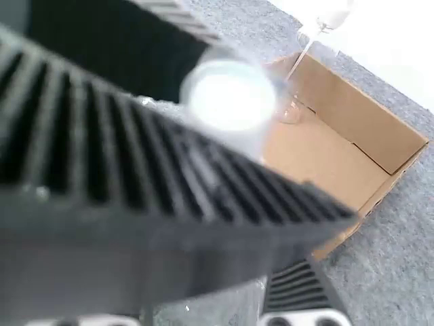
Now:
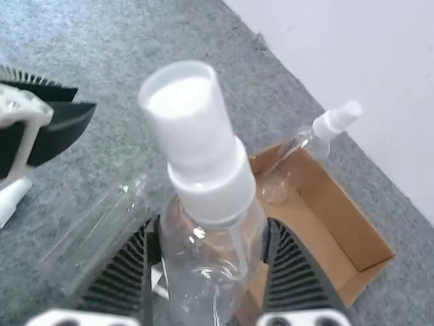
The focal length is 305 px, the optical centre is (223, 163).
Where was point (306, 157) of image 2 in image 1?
[314, 63]
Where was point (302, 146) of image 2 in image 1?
[308, 46]
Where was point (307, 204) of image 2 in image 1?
[323, 121]
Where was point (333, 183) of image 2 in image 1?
[348, 85]
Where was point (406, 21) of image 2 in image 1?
out of view
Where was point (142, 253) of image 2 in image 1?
on the gripper
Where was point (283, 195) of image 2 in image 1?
[296, 115]
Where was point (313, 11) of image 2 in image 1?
out of view
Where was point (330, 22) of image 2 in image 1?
out of view
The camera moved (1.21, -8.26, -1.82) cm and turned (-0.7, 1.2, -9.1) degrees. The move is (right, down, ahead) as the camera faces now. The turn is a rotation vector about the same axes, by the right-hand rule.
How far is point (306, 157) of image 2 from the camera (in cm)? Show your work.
Same point in image 1: (314, 63)
Lens distortion: small
Without the rotation = (314, 63) rotated by (0.7, -1.2, 9.1) degrees = (322, 75)
Shift in y = 75 - 157 = -82 px
Pixels from centre = 75 - 163 = -88 px
Depth = (focal length * move down - pixels from centre * move ahead) / shift = (305 * (-8.26) - (-88) * (-1.82)) / (-82) = (-2519.3 - 160.16) / (-82) = -2679.46 / (-82) = 32.7 cm
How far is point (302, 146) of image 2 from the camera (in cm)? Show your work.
Same point in image 1: (308, 46)
Lens distortion: small
Without the rotation = (308, 46) rotated by (0.7, -1.2, 9.1) degrees = (319, 57)
Shift in y = 57 - 146 = -89 px
Pixels from centre = 57 - 163 = -106 px
Depth = (focal length * move down - pixels from centre * move ahead) / shift = (305 * (-8.26) - (-106) * (-1.82)) / (-89) = (-2519.3 - 192.92) / (-89) = -2712.22 / (-89) = 30.5 cm
